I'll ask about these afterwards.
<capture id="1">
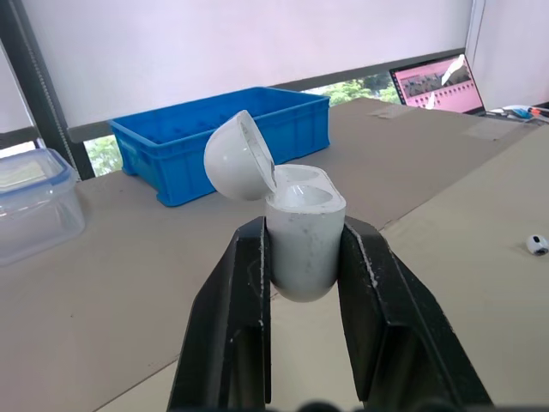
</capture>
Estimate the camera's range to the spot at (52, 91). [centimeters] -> ~56.8 cm
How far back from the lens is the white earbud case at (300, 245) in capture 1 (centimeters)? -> ~7.9 cm
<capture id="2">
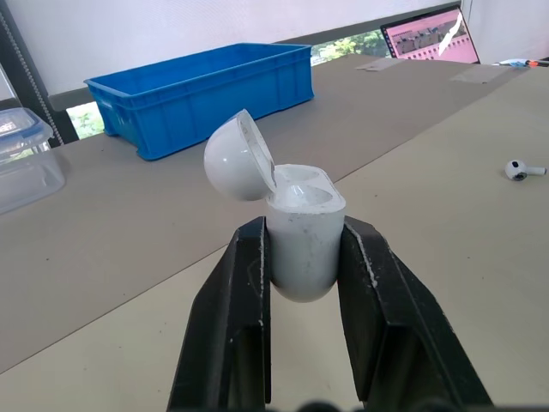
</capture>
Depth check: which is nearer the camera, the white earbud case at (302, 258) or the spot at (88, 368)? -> the white earbud case at (302, 258)
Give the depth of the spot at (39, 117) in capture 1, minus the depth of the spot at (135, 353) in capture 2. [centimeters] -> 38.3 cm
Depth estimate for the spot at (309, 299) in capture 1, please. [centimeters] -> ~8.6 cm
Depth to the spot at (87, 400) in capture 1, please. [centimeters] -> ~20.9 cm
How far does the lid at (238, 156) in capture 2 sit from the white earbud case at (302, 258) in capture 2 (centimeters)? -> ~2.8 cm
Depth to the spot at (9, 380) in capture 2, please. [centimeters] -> ~18.8 cm
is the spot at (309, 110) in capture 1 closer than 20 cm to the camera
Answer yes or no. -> no
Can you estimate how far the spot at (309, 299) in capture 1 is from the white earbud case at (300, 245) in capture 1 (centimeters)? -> ~1.6 cm
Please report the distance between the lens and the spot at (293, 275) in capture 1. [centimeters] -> ~8.2 cm
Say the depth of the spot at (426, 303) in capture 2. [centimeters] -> ~6.3 cm
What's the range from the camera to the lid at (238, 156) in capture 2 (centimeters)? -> ~7.7 cm
